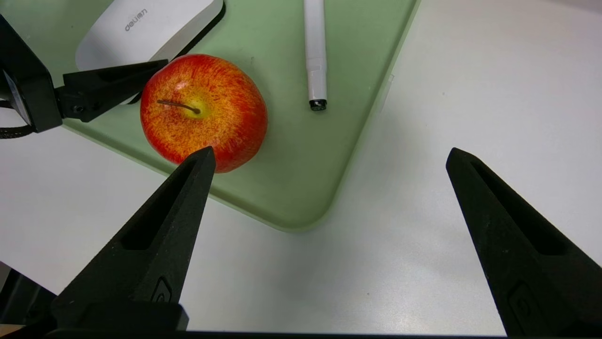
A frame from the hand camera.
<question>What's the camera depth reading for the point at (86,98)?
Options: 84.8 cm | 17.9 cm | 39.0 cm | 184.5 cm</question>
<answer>17.9 cm</answer>
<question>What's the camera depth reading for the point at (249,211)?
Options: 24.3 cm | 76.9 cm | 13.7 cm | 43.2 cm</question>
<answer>24.3 cm</answer>
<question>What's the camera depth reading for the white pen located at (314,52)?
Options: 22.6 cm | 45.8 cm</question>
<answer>22.6 cm</answer>
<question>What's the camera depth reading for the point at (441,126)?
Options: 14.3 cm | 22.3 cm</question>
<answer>22.3 cm</answer>
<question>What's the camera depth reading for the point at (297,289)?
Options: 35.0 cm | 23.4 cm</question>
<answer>23.4 cm</answer>
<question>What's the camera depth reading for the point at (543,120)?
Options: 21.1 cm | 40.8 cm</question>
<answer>21.1 cm</answer>
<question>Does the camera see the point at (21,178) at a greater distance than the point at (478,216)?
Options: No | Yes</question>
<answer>Yes</answer>
